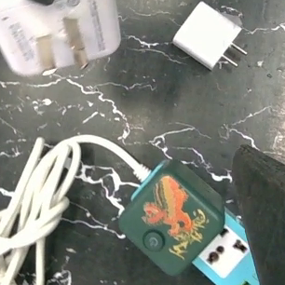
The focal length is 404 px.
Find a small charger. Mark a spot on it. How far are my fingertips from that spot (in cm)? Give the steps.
Where the fingertips would meet: pixel (111, 151), depth ≈ 14.9 cm
Small charger: pixel (207, 35), depth ≈ 33.5 cm
Forward = object depth - fingertip depth = 33.5 - 14.9 = 18.6 cm
Right of the fingertips ≈ 7.7 cm
Down from the fingertips ≈ -7.5 cm
Straight-line distance = √(forward² + right² + down²) = √(18.6² + 7.7² + (-7.5)²) = 21.5 cm
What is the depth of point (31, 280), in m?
0.375
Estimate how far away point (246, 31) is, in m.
0.357
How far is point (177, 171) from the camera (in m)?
0.276
